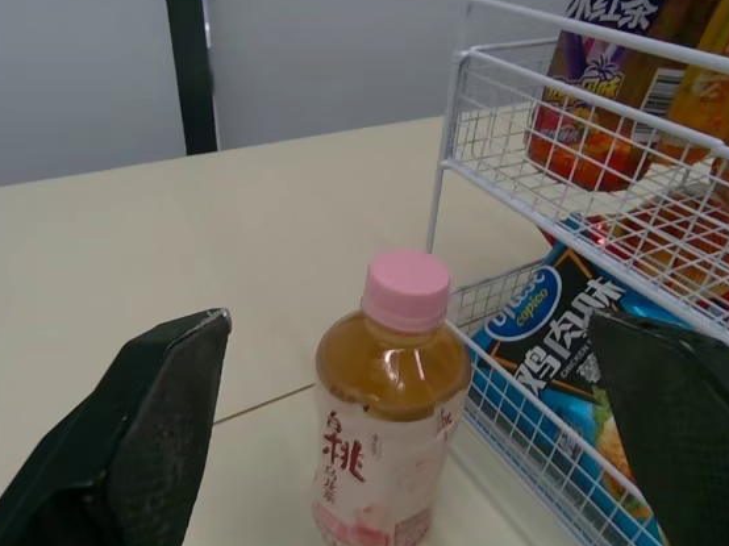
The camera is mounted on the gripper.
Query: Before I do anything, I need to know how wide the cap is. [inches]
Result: 1.1 inches or so.
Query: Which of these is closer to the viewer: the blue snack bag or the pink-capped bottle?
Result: The pink-capped bottle, it seems.
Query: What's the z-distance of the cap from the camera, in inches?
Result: Depth: 6.9 inches.
